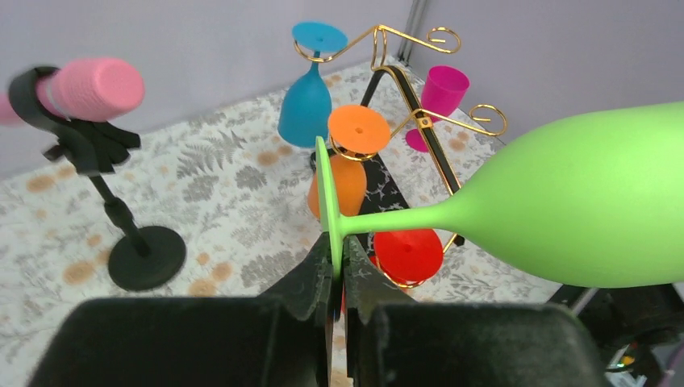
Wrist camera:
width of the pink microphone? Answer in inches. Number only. 1.8
